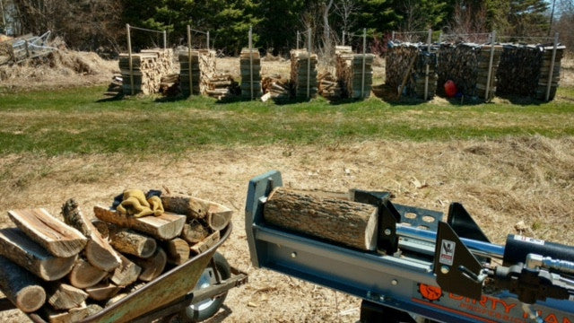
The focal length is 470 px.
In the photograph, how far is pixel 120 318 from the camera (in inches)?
113

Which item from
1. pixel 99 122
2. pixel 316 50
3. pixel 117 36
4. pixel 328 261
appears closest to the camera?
pixel 328 261

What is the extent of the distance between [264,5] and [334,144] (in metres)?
24.9

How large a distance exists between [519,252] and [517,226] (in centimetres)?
401

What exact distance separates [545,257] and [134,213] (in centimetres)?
246

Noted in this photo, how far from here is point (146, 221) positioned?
3.16 m

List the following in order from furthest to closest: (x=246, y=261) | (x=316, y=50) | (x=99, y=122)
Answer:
1. (x=316, y=50)
2. (x=99, y=122)
3. (x=246, y=261)

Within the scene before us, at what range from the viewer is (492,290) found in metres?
2.23

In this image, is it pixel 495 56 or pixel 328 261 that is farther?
pixel 495 56

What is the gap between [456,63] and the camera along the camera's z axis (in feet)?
54.9

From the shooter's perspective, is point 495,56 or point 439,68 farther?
point 439,68

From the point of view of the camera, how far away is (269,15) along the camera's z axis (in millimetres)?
32375

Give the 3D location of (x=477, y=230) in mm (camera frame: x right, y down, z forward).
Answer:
(1081, 389, 2691)

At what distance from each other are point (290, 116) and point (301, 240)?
1001 cm

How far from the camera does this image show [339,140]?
9.77 meters

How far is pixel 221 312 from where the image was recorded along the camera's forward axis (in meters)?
4.23

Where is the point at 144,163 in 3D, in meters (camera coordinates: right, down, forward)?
(-2.46, 0.04, 8.20)

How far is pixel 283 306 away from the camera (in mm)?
4297

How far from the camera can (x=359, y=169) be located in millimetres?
7992

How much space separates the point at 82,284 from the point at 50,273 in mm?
221

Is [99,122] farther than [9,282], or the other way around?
[99,122]

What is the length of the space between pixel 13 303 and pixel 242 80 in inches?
493

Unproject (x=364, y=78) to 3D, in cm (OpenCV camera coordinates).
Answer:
(239, -255, 1459)
